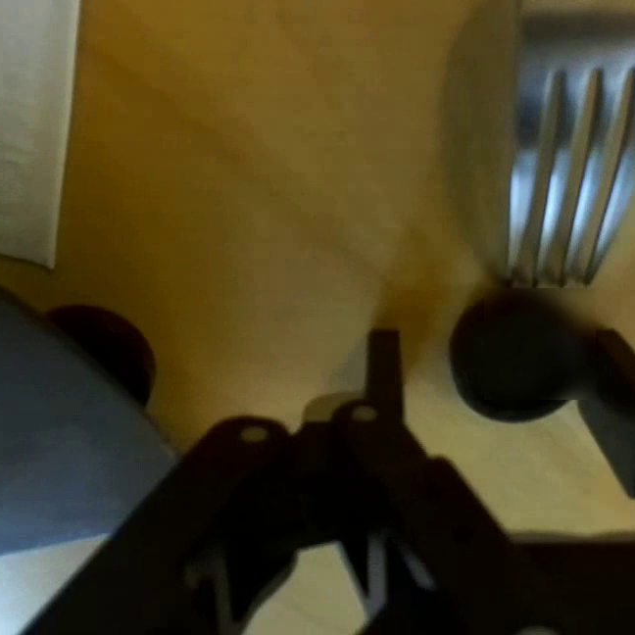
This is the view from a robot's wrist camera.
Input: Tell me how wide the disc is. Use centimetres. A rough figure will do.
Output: 3cm
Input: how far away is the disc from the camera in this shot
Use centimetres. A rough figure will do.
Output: 16cm
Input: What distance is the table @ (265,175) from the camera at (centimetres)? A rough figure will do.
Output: 15cm
